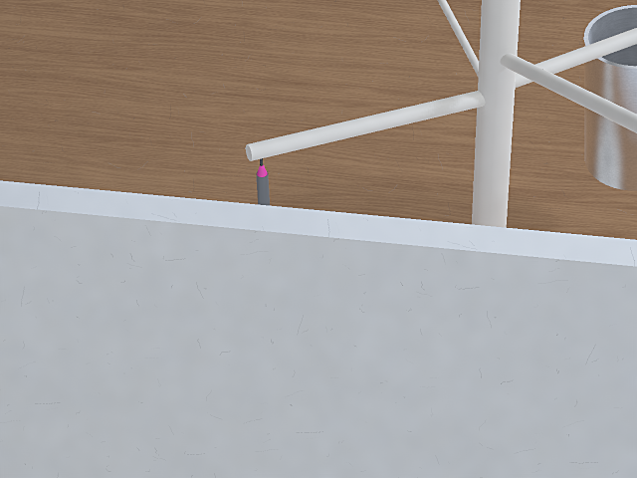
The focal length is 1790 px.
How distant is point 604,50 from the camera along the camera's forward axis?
1.191m

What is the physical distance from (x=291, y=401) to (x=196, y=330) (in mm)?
71

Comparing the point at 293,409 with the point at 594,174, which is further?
the point at 594,174

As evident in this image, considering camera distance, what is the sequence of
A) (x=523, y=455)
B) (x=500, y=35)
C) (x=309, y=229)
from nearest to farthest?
(x=309, y=229) → (x=523, y=455) → (x=500, y=35)

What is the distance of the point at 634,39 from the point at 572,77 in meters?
0.306

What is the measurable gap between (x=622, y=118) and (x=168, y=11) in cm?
66.2

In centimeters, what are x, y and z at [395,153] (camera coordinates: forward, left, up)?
(143.2, -6.2, 6.8)

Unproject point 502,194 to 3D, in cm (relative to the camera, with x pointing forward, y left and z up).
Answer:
(122.6, -12.6, 3.0)

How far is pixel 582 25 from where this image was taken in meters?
1.558

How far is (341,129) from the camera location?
3.736 ft

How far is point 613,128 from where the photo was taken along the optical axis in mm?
1233

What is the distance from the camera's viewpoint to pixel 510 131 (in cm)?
119.4

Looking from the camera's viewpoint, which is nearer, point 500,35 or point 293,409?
point 293,409

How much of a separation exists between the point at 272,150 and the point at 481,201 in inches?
7.09

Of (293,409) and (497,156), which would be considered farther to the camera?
(497,156)

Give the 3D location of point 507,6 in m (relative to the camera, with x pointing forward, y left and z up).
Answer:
(1.121, -0.118, 0.146)

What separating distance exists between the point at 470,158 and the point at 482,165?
0.709 ft

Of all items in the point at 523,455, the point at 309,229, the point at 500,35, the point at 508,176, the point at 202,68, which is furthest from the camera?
the point at 202,68

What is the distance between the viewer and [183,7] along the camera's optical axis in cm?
159.2

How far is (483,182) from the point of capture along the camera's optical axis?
1219 millimetres

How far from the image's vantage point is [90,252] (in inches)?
37.41

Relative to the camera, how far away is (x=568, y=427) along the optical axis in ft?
3.211

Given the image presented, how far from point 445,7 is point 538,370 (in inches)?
13.70
